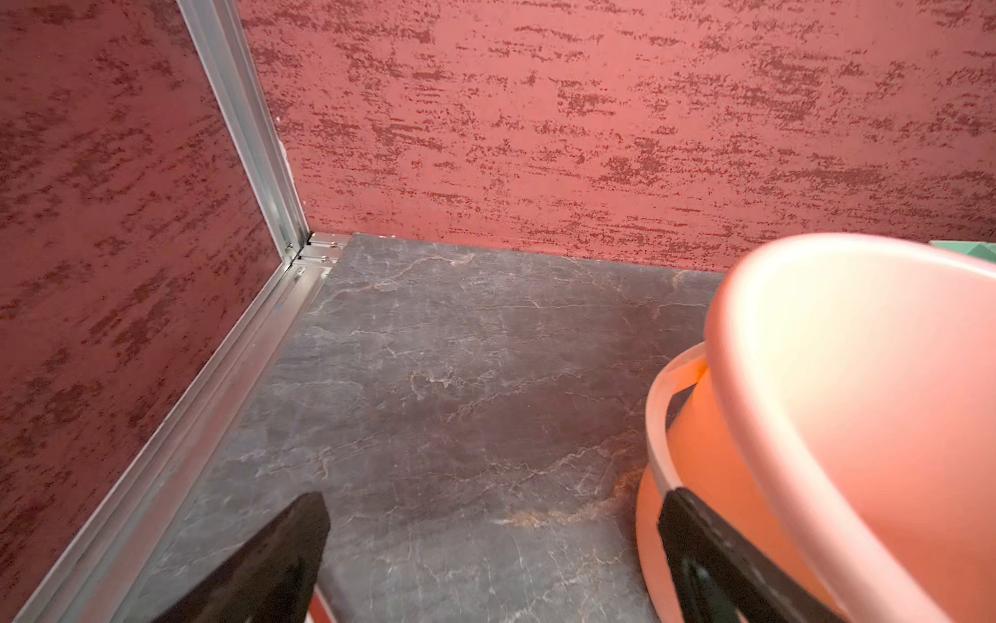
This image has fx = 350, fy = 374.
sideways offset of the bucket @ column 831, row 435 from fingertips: right: 20.4 cm
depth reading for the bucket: 21.1 cm
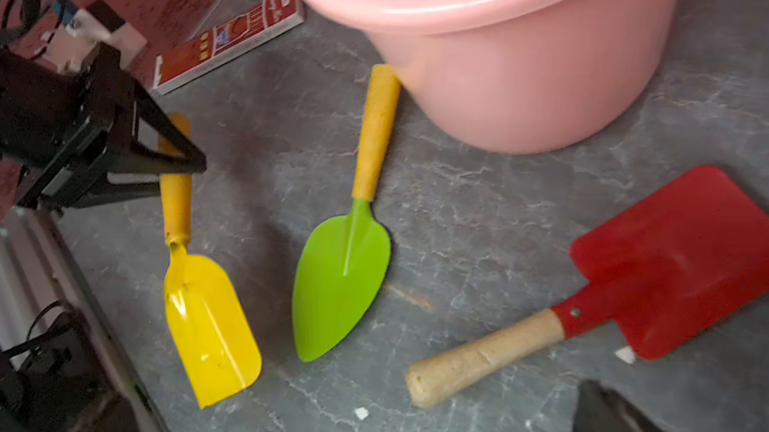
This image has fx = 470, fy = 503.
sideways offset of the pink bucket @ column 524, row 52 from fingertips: right: 7.7 cm
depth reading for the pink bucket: 21.4 cm
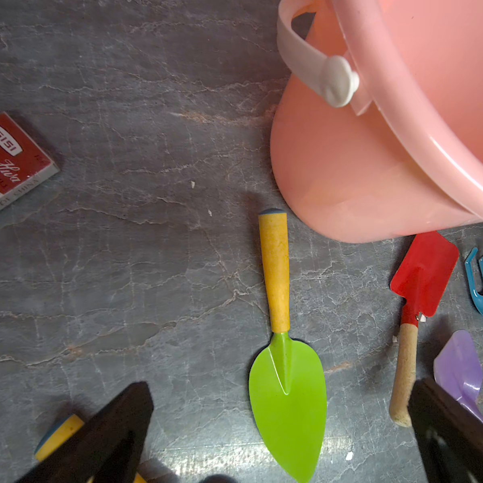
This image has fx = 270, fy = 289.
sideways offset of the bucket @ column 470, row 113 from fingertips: right: 15.7 cm
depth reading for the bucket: 22.4 cm
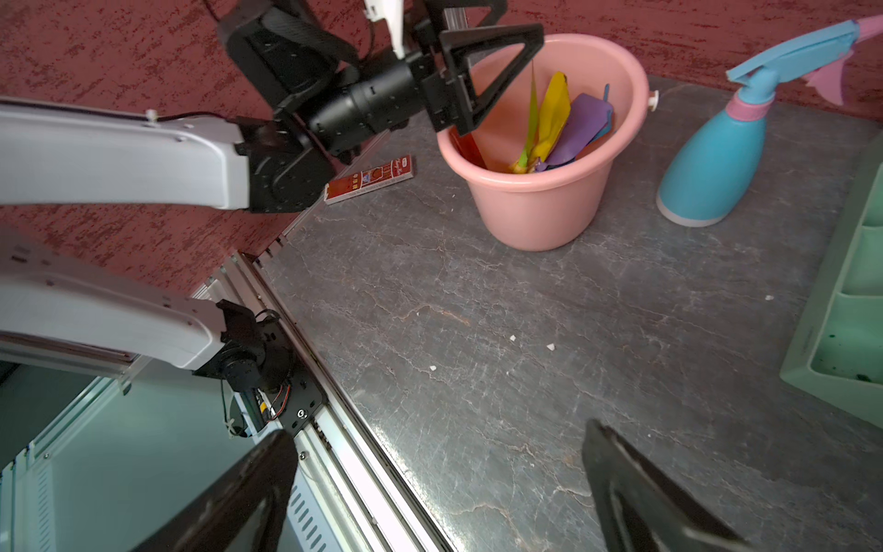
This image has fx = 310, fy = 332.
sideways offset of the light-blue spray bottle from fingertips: right: 30.0 cm
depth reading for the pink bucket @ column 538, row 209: 33.9 cm
